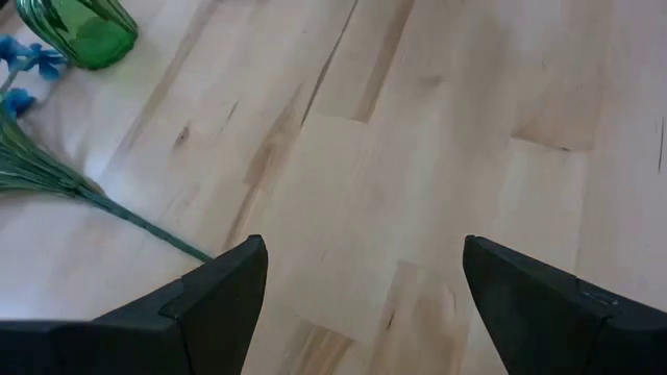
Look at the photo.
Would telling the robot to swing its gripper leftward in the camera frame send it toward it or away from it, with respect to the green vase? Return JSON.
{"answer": "toward it"}
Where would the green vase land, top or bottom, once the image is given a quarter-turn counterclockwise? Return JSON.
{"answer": "bottom"}
